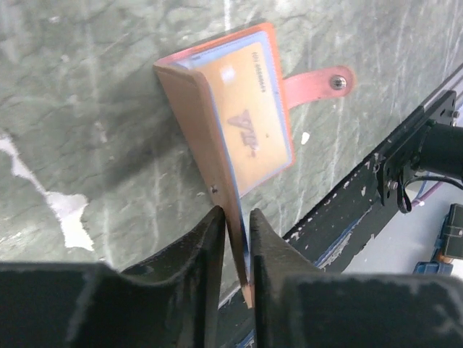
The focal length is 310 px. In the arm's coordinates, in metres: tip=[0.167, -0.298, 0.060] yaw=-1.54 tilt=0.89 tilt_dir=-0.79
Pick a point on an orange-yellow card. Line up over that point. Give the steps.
Orange-yellow card: pixel (255, 123)
Where the gripper would land: (177, 181)
Gap right in the image ≈ 0.052 m
Gap up in the image ≈ 0.031 m
Image right, in the arm's axes = (cos(yaw), sin(yaw)) = (cos(-1.54), sin(-1.54)) = (0.031, -1.000)
Image up, in the arm's axes = (-sin(yaw), cos(yaw)) = (1.000, 0.031)
Move = gap right · image right + gap up · image up = 0.052 · (0.031, -1.000) + 0.031 · (1.000, 0.031) = (0.033, -0.051) m
Goal = tip + move = (0.167, -0.298) + (0.033, -0.051) = (0.200, -0.349) m
Length of the move = √(0.033² + (-0.051)²) = 0.061 m
Lined up to begin with (within 0.02 m)? 0.061 ≥ 0.02, so no
